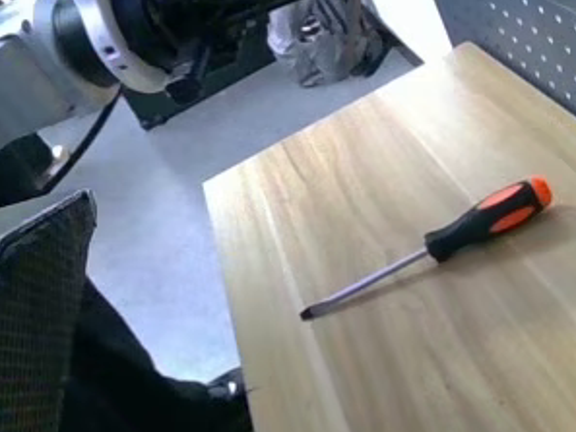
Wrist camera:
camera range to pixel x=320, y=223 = 61.3 cm.
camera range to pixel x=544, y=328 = 42.8 cm.
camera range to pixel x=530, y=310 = 44.2 cm.
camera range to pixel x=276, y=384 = 49.8 cm.
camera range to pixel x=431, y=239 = 50.9 cm.
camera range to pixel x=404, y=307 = 49.5 cm.
